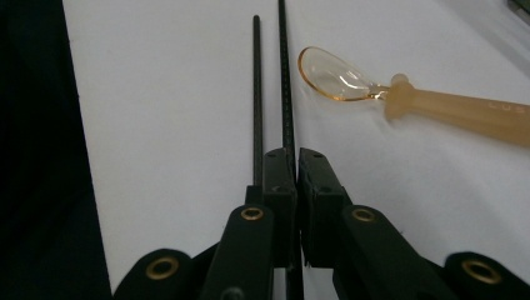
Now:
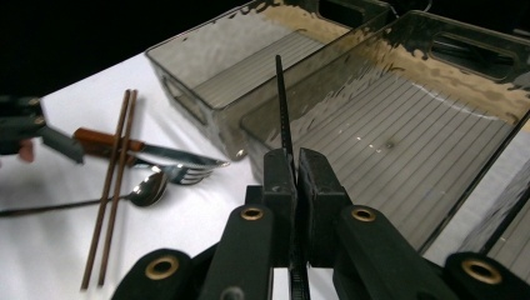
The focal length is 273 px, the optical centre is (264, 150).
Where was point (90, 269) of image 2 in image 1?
out of view
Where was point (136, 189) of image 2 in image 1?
out of view
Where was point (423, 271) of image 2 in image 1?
on the gripper
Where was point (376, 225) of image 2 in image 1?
on the gripper
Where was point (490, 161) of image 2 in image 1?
out of view
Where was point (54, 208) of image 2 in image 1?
out of view
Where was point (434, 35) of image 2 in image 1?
out of view
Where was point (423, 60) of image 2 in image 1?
out of view
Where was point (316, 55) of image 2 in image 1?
out of view
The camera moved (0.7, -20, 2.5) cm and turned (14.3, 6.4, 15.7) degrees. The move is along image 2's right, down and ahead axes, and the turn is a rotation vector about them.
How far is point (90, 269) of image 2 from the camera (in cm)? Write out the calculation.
Match in image 1: out of view, so can't triangulate
Depth by eye ~ 22.4 cm
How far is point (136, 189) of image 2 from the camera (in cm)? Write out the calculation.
Match in image 1: out of view, so can't triangulate
Depth by eye ~ 27.4 cm
